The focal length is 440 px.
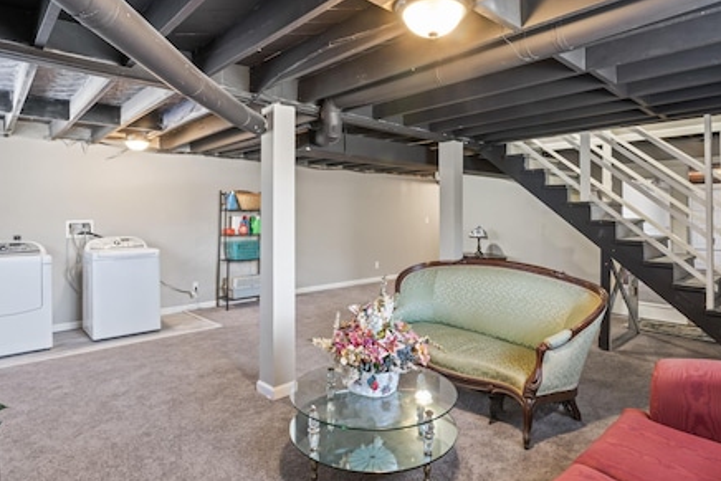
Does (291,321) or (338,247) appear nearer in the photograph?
(291,321)

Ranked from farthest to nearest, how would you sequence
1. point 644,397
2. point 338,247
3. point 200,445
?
1. point 338,247
2. point 644,397
3. point 200,445

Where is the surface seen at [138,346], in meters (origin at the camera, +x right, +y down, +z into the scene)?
(-2.19, 1.03, 4.50)

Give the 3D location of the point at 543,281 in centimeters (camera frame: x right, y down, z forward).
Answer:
(135, 29, 327)

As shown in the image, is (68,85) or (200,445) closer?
(200,445)

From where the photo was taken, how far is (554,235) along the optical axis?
6.38 meters

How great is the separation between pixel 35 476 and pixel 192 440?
75 centimetres

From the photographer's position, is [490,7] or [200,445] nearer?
[490,7]

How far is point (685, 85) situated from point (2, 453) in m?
4.64

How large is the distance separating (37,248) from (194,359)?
2.17 m

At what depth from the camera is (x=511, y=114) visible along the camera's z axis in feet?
12.3

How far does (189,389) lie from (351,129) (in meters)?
2.98

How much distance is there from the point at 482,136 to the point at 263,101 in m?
2.54

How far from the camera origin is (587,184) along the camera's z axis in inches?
170

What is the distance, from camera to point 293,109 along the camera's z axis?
10.7 feet

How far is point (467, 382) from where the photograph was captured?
9.45ft

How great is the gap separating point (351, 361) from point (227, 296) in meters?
4.15

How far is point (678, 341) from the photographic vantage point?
15.1 feet

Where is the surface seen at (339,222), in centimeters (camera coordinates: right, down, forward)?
(-35, -34, 763)

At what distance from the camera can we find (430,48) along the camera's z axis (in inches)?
91.1

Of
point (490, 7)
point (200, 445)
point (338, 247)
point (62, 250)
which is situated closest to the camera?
point (490, 7)

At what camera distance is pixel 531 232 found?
261 inches

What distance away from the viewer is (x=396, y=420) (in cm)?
221
